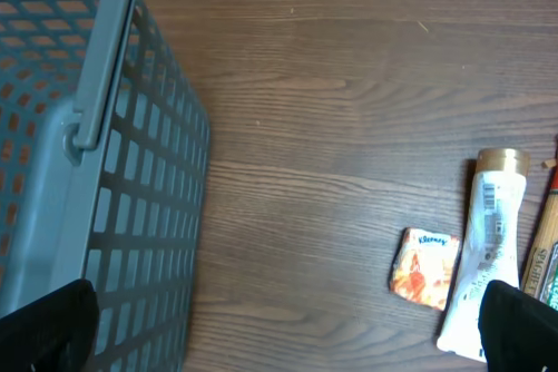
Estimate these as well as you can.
- Is the tool tip left of the gold cap? Answer yes or no.
- yes
- If we only count the gripper's forward direction, how far is the gold cap from the fingertips?
- 26.1 cm
